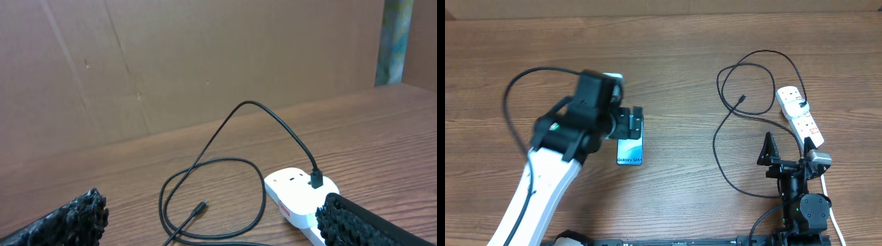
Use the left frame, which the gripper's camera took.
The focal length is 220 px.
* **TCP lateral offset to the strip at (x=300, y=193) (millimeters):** right by 100
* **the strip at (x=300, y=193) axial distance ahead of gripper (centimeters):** 13
